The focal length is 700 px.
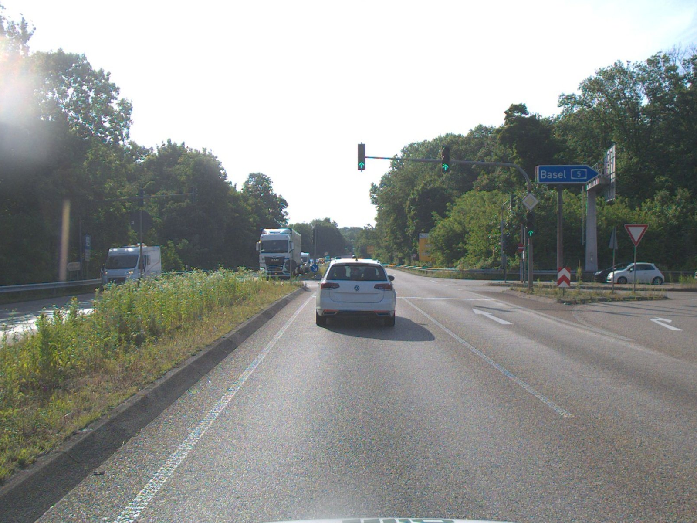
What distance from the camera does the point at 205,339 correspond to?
11.4 m

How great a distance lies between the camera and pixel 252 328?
14.2m

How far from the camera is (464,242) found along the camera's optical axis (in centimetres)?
7679

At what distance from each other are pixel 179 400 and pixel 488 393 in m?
3.46

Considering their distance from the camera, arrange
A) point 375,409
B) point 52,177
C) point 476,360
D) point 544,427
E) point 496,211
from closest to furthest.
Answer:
1. point 544,427
2. point 375,409
3. point 476,360
4. point 52,177
5. point 496,211

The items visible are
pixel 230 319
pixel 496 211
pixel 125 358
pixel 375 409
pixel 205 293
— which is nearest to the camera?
pixel 375 409

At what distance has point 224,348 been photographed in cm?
1106

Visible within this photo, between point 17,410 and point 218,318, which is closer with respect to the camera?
point 17,410

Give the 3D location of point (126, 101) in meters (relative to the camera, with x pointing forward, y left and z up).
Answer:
(49.01, 15.43, 10.58)

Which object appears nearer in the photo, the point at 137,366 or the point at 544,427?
the point at 544,427

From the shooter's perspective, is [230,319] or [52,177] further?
[52,177]

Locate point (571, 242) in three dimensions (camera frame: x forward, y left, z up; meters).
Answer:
(58.50, -18.64, 1.53)

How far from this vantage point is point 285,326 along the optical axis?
15.4 m

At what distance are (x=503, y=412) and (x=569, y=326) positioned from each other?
418 inches

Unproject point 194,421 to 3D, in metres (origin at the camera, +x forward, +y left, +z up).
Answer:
(6.58, 1.44, -1.41)

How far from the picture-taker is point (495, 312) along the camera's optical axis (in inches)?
808

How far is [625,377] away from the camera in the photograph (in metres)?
9.48

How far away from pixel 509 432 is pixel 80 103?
5203cm

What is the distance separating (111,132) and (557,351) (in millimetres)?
45269

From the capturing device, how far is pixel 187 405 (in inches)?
284

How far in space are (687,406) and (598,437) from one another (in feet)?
6.90

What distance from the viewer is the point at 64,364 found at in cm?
783

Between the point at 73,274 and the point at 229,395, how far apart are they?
44562 millimetres
